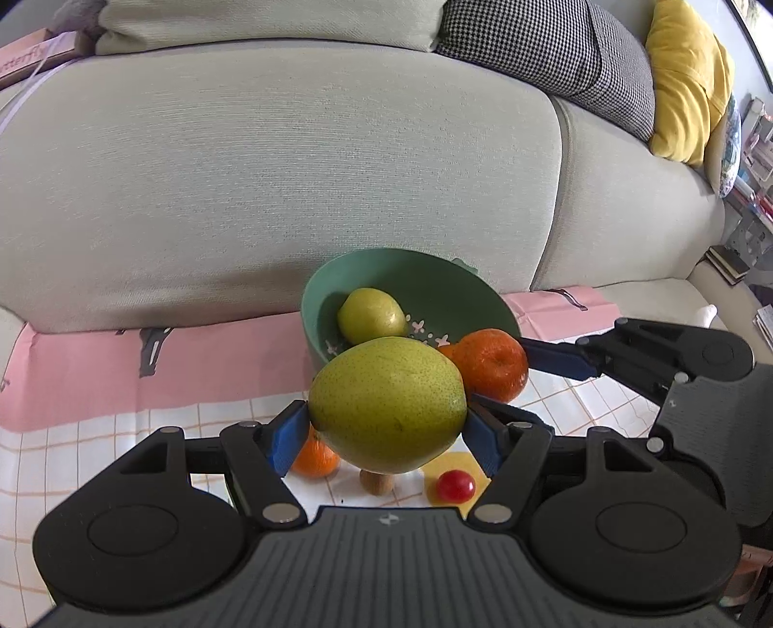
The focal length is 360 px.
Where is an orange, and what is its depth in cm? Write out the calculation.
Pixel: (489, 358)
Endpoints: (471, 333), (512, 399)
Apparent span = √((512 - 471)² + (399 - 333)²) = 78 px
Actual span ≈ 4.0 cm
Distance from the camera = focal length × actual span / apparent span = 360 × 4.0 / 78 = 18.5 cm
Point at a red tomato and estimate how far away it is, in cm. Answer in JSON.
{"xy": [454, 487], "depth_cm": 26.4}
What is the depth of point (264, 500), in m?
0.064
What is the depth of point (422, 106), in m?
0.341
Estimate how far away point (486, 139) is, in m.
0.384
